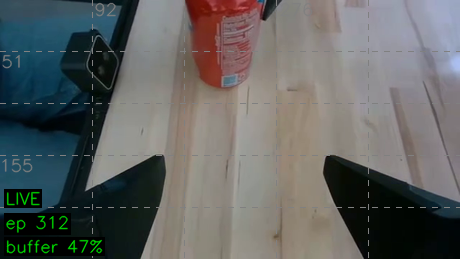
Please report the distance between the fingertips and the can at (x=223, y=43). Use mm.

124 mm

